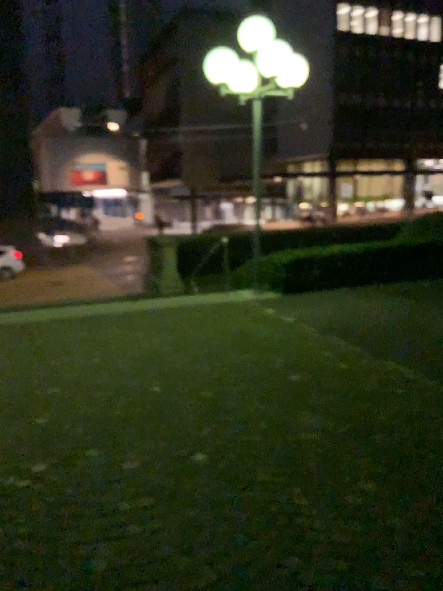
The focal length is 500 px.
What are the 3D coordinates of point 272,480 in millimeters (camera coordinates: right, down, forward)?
(287, 1059, 2777)

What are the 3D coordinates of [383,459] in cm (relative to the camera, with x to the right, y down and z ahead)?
(96, 101, 297)

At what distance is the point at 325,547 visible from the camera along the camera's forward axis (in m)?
2.24

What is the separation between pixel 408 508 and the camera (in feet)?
8.19

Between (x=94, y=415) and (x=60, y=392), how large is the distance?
0.62 meters

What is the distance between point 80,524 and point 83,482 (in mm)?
384

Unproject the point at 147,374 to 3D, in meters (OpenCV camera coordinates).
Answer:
(-0.67, 0.78, 4.60)

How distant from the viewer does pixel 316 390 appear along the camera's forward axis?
13.3 ft

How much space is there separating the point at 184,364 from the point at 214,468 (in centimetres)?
197

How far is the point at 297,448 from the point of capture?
3.12 meters

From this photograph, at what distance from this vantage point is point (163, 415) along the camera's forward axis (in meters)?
3.68

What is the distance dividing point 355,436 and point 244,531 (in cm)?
119

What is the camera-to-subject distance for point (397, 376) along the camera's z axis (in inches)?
171

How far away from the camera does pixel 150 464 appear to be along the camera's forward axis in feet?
9.83

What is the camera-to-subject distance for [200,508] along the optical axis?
2.55m

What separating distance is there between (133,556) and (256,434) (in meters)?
1.30

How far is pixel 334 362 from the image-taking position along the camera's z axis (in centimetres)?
473
